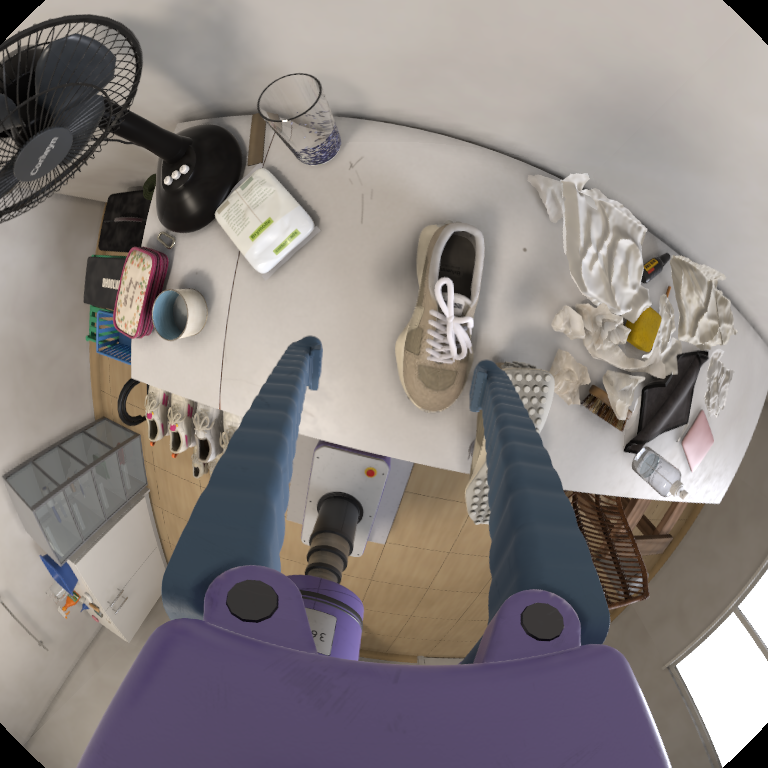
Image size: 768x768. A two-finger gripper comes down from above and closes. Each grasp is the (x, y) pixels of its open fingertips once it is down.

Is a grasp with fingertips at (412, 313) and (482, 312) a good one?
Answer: Yes

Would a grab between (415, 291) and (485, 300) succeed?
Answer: Yes

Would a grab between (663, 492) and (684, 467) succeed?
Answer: No

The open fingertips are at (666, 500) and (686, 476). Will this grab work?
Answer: Yes

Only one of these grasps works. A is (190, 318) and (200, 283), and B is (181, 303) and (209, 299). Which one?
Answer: B

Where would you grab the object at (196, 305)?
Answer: [[189, 285], [194, 338]]

